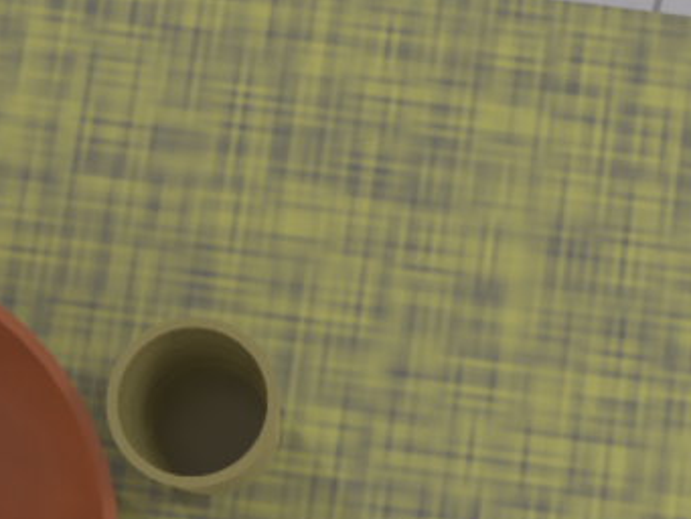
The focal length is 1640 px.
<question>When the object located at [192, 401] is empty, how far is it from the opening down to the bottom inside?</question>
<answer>Around 6 cm.</answer>
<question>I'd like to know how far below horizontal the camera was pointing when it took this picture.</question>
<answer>Around 77 degrees.</answer>
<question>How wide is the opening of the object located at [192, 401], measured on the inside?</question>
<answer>Around 4 cm.</answer>
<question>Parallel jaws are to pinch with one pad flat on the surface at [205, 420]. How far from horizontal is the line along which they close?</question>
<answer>Around 90 degrees.</answer>
